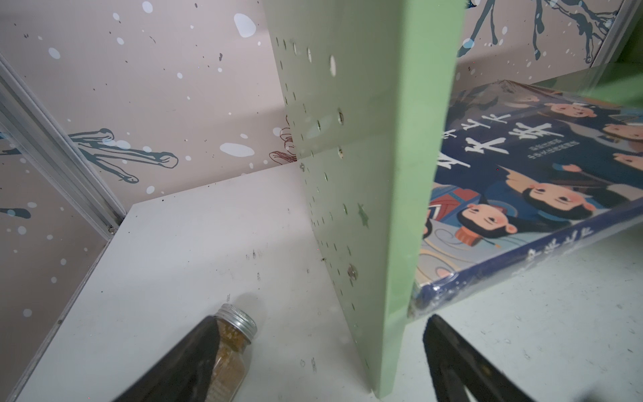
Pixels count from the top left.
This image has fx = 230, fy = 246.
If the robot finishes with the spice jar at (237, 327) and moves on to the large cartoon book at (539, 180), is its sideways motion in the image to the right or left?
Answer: Right
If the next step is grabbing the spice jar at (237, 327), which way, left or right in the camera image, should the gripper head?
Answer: Left
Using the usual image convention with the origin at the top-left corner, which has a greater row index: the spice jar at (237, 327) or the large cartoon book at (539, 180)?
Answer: The spice jar
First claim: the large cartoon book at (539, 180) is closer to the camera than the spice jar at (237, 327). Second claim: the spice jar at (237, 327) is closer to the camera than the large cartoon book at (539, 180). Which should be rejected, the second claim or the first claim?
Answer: The second claim
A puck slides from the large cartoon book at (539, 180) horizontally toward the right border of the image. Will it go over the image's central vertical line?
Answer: No
